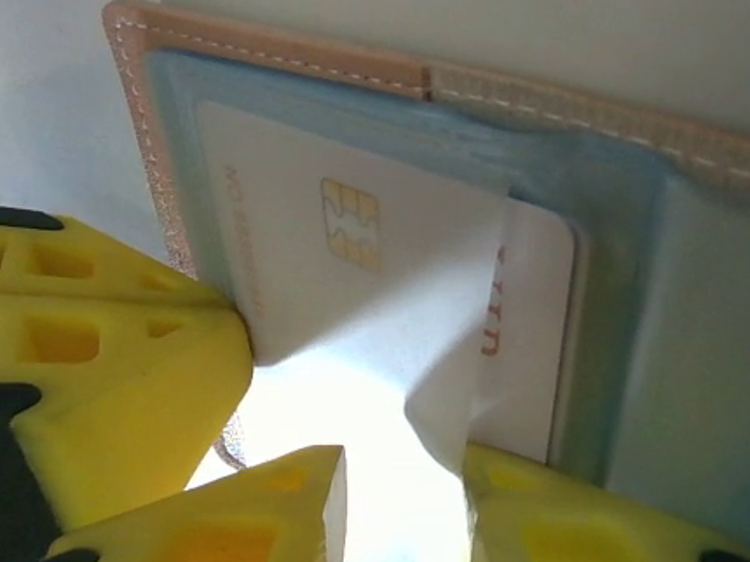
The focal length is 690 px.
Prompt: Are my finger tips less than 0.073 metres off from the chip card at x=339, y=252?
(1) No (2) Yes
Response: (2)

